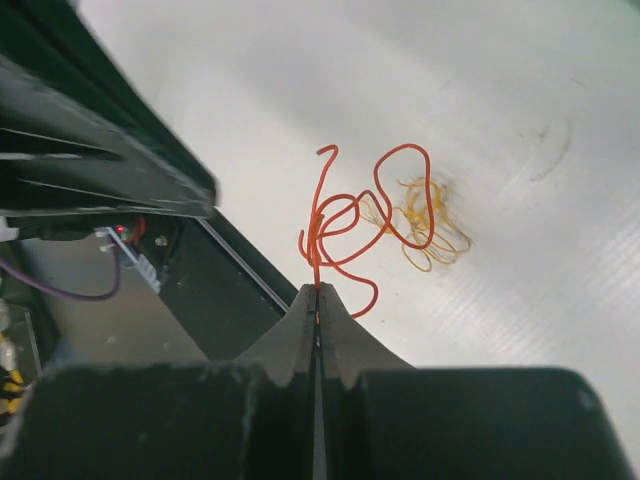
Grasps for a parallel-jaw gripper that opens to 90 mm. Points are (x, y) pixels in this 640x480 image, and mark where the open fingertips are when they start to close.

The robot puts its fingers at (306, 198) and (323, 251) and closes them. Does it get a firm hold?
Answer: No

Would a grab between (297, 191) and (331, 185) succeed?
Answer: No

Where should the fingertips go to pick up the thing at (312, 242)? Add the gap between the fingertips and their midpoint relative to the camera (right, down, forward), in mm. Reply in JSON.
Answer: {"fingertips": [[299, 266], [332, 212]], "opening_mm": 65, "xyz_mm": [-6, -4, 362]}

